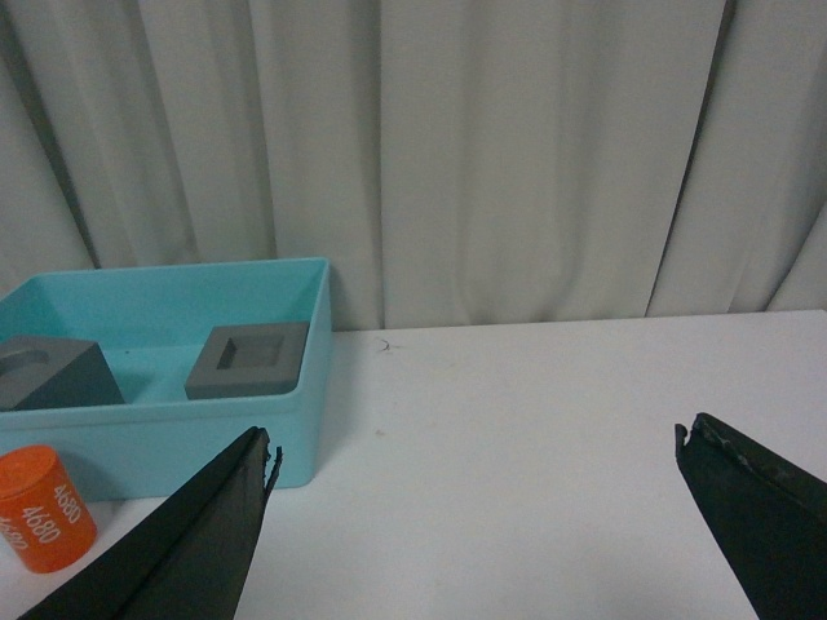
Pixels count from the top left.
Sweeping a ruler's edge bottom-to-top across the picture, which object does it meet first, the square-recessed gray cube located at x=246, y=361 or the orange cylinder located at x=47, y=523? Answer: the orange cylinder
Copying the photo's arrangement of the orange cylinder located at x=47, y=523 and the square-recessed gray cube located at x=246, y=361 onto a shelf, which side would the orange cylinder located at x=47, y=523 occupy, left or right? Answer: left
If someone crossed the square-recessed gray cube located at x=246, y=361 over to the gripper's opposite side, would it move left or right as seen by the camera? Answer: right
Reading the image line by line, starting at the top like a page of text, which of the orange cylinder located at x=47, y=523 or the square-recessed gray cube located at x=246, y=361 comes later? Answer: the orange cylinder
